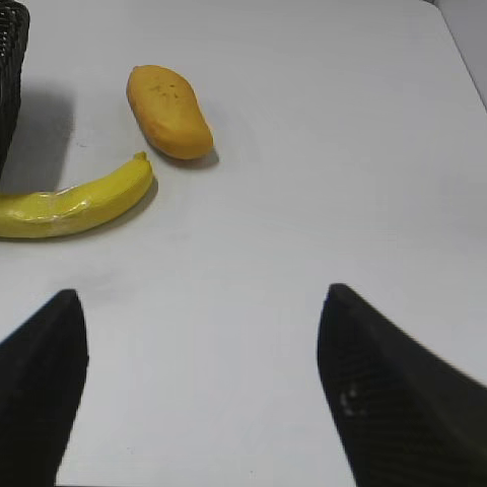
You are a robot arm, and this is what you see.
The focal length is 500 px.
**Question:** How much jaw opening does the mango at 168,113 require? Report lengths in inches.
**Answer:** 2.3

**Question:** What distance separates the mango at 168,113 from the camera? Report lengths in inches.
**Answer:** 17.3

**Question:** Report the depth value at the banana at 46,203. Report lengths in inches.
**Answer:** 15.3

